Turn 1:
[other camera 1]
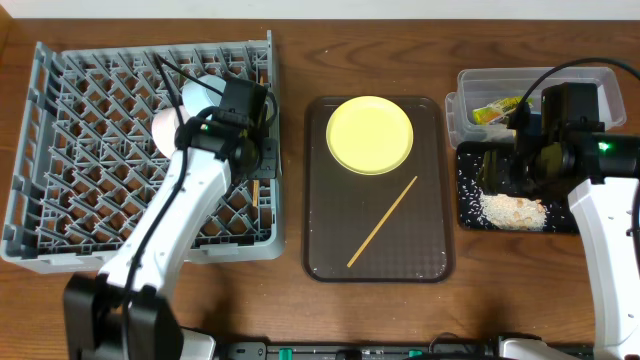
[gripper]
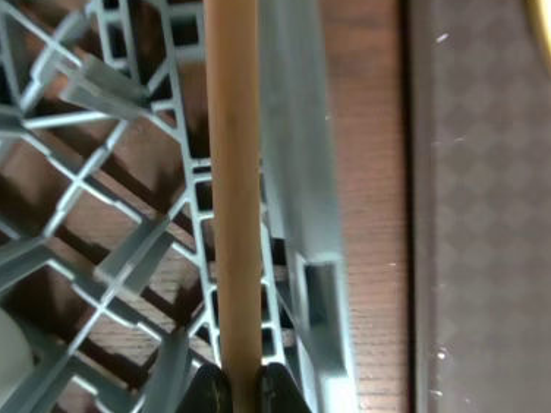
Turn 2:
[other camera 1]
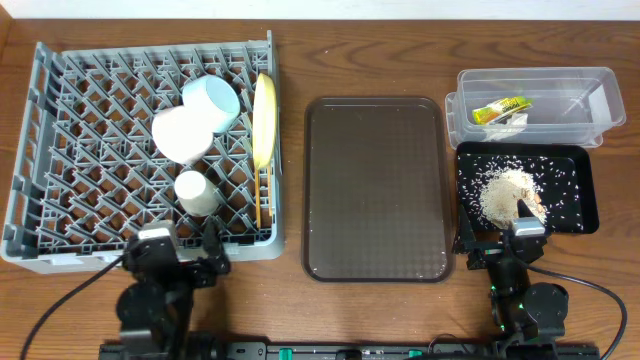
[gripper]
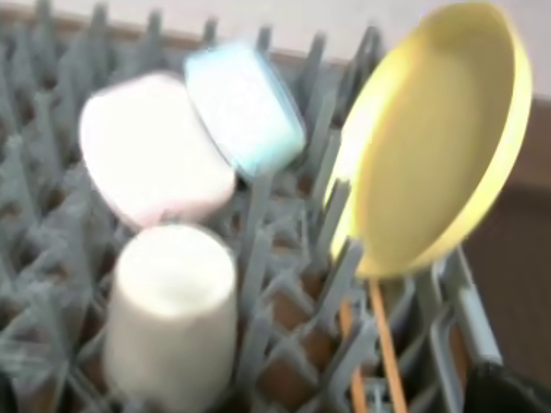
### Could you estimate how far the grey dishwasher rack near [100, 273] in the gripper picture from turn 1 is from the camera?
12.0 cm.

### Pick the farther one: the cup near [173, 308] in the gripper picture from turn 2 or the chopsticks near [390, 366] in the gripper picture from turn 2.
The chopsticks.

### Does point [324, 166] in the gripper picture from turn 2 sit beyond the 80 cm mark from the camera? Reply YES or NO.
NO.

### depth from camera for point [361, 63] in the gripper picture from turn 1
21.0 cm.

